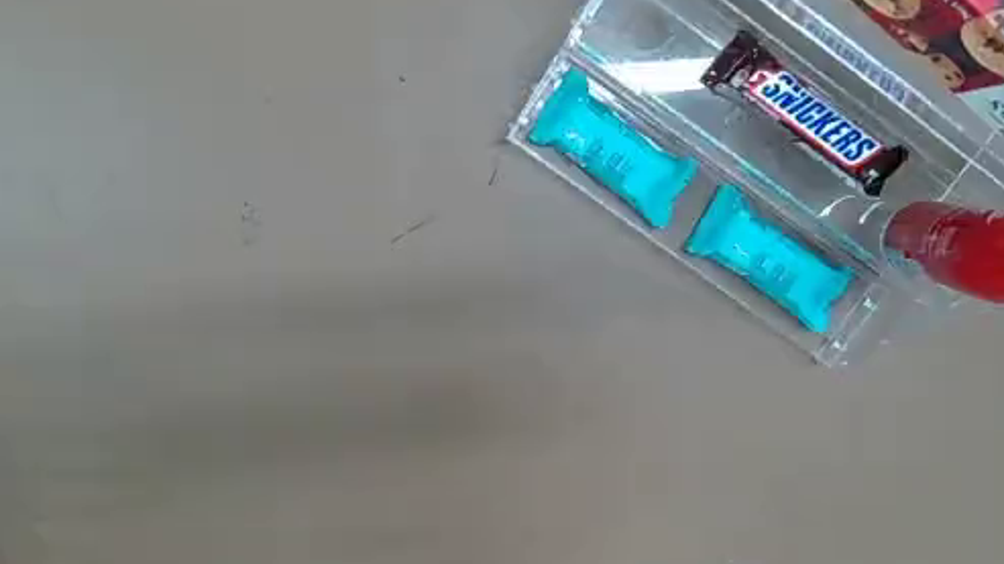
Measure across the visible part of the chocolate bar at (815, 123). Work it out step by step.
Actual span ~ 13.5 cm
Endpoints: (721, 54), (888, 177)
Span in pixels = sqrt((888 - 721)**2 + (177 - 54)**2) = 207 px
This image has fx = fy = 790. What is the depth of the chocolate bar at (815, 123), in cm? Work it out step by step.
Distance = focal length * actual span / span in pixels = 790 * 13.5 / 207 = 51.5 cm
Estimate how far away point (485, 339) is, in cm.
63.0
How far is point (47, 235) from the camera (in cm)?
61.2
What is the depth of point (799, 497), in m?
0.66
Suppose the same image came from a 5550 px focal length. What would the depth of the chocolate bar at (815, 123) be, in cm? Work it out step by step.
Distance = focal length * actual span / span in pixels = 5550 * 13.5 / 207 = 362.0 cm
